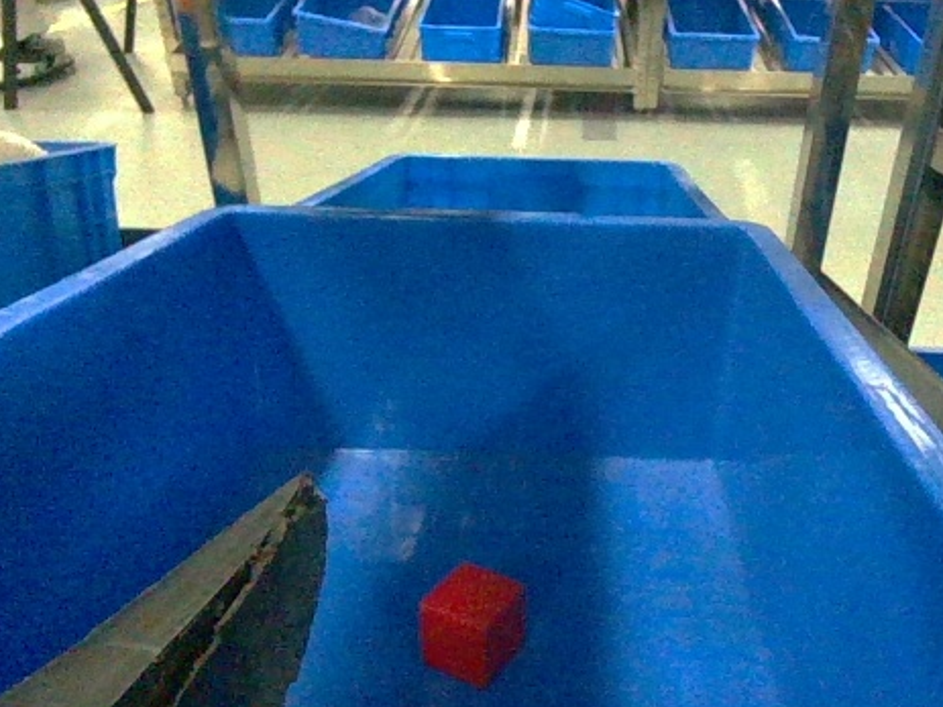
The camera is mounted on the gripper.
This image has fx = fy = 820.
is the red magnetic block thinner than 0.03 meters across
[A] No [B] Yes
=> A
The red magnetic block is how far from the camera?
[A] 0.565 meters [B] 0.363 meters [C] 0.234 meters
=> B
